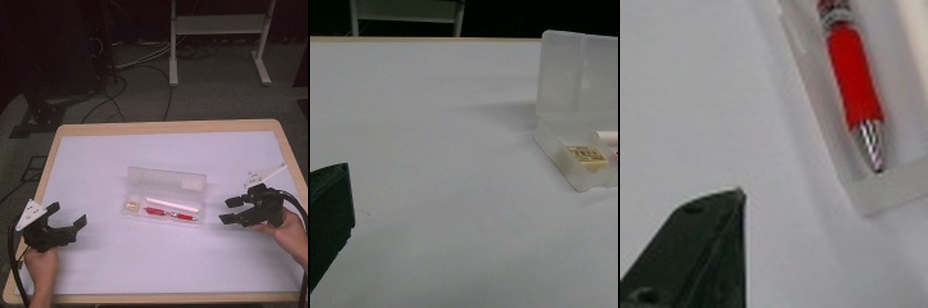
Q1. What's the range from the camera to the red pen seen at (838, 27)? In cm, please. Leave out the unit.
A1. 21.3

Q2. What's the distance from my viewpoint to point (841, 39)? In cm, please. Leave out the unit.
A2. 21.0

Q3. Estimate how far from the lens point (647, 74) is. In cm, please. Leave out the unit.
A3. 24.9

